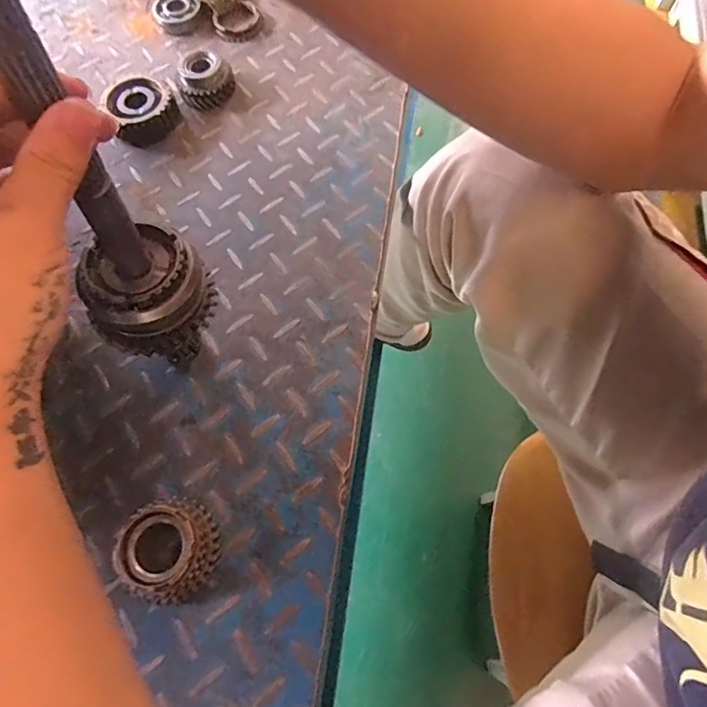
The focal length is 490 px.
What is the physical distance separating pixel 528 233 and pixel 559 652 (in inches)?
17.02

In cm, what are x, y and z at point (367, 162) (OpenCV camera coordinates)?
(1.3, -18.0, 46.4)

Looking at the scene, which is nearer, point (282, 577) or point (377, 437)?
point (282, 577)

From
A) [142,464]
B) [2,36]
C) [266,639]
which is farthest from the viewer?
[142,464]

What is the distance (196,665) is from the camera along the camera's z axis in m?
0.30

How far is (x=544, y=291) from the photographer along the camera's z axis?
37.0 cm

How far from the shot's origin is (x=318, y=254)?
0.42 meters

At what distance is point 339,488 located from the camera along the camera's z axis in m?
0.34

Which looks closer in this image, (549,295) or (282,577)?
(282,577)

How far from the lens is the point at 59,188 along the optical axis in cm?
18.4

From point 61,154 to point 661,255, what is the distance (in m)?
0.38

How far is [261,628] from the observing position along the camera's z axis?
30.4cm

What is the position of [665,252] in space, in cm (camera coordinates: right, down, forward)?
(23.1, -7.5, 36.4)

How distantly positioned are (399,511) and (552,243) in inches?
29.40

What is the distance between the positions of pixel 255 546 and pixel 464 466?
0.78 m

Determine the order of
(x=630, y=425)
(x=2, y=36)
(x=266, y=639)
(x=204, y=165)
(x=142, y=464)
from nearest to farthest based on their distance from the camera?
(x=2, y=36)
(x=266, y=639)
(x=142, y=464)
(x=630, y=425)
(x=204, y=165)

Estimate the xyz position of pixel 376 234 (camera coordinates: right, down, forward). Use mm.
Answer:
(20, -102, 423)

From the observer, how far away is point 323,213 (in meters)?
0.43

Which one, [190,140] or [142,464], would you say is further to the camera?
[190,140]

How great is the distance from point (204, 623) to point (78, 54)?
1.855 ft

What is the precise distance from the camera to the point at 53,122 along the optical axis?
18.2cm

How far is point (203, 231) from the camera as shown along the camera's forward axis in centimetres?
43.2

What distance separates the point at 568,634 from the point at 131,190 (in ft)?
2.05
